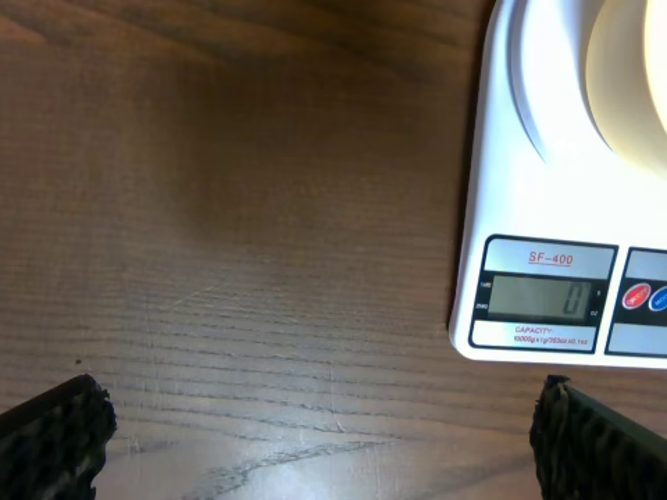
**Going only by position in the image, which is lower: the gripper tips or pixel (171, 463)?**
Pixel (171, 463)

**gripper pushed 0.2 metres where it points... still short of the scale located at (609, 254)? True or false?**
False

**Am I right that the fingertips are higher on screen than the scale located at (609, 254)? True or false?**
False

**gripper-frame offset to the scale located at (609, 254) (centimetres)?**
right 13.6 / down 2.4 / forward 12.1

